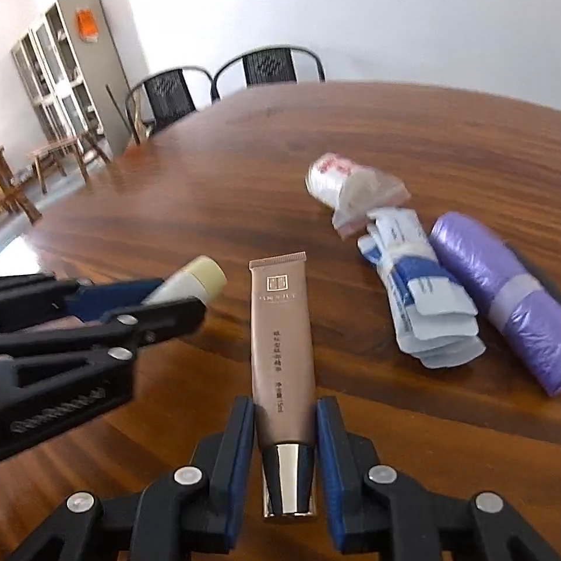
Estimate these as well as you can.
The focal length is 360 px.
Explaining to a person looking back at the camera: is the purple roll on their left or right relative to the brown tube?
Answer: left
To centre the purple roll in the photo, should the purple roll be slid left or right, as seen from the camera?
Answer: left
